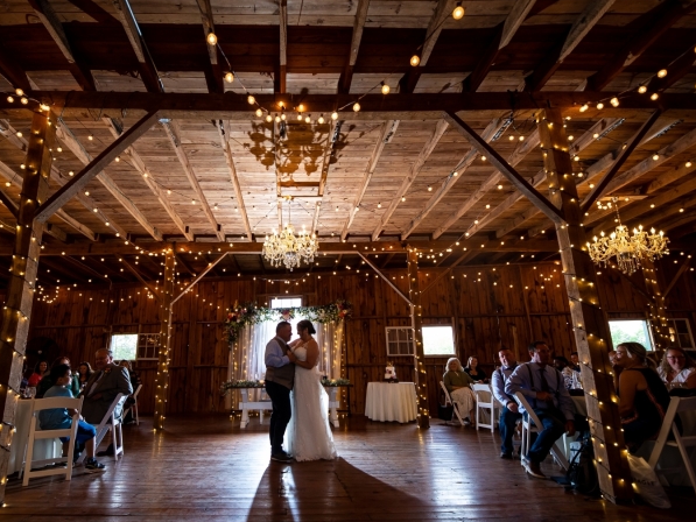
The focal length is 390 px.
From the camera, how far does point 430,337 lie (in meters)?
11.0

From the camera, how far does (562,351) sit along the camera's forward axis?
35.5 feet

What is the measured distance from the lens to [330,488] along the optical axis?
3210 mm

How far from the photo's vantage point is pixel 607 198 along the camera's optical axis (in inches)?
290

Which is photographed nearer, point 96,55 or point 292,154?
point 96,55

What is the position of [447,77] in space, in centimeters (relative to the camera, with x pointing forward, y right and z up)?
(425, 98, 187)

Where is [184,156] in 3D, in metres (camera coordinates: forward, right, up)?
(5.14, -2.22, 1.40)

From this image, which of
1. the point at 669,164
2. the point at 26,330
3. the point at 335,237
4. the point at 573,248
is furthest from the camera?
the point at 335,237

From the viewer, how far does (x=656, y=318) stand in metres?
9.21

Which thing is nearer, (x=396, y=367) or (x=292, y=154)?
(x=292, y=154)

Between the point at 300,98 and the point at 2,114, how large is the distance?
2.97 meters

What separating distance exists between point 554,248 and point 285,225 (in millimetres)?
5896

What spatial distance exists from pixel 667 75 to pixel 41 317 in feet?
47.6

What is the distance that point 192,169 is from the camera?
220 inches

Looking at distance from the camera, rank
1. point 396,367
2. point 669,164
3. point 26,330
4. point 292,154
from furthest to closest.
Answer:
1. point 396,367
2. point 669,164
3. point 292,154
4. point 26,330

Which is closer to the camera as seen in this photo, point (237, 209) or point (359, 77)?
point (359, 77)

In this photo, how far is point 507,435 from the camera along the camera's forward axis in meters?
4.75

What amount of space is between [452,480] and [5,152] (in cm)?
662

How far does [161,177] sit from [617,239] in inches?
299

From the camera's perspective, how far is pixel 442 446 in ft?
17.5

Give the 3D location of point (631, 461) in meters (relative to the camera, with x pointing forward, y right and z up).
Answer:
(3.31, 2.18, -1.58)

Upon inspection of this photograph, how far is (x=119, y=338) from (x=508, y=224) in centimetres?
1064

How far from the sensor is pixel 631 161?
21.6ft
